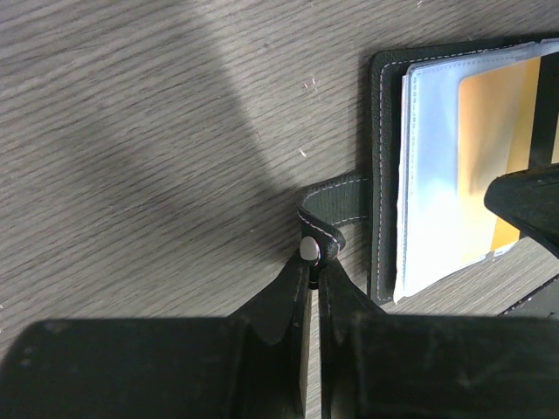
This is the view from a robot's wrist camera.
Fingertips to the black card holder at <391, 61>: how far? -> Looks like 3.0in.
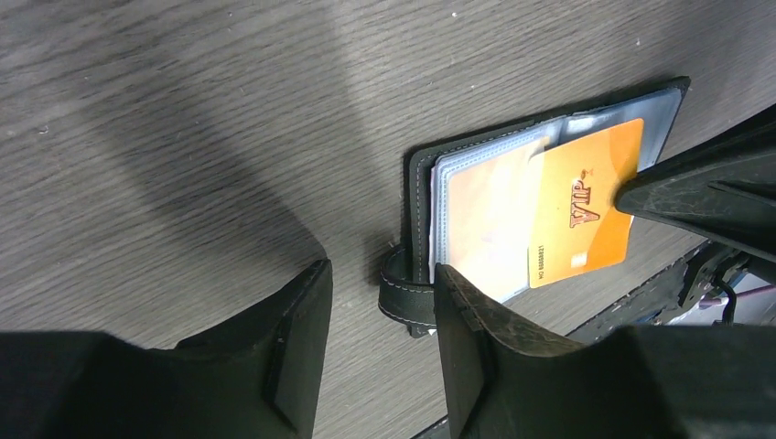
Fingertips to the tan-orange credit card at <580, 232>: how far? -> Looks like 4.5in.
